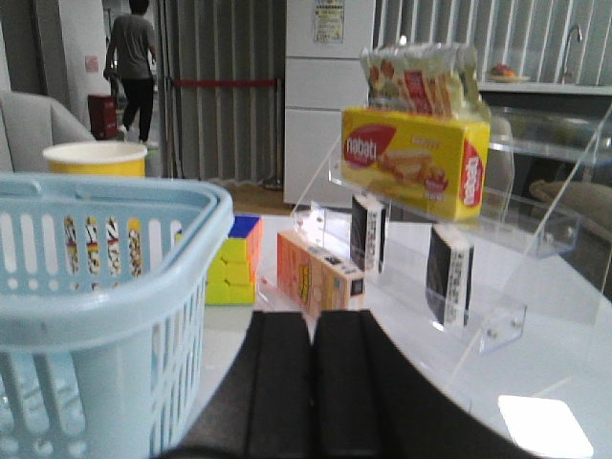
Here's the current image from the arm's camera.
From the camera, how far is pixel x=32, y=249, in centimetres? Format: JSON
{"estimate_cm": 42.8}

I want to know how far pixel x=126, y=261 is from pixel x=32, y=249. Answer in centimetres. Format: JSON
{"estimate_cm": 8.5}

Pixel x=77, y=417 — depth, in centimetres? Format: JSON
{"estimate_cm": 25.3}

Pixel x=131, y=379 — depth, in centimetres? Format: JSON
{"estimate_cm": 25.6}

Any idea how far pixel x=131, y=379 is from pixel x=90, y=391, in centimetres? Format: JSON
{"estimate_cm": 2.1}

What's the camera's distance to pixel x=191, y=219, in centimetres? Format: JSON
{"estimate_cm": 40.6}

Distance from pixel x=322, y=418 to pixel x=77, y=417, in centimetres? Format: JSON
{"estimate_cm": 22.4}

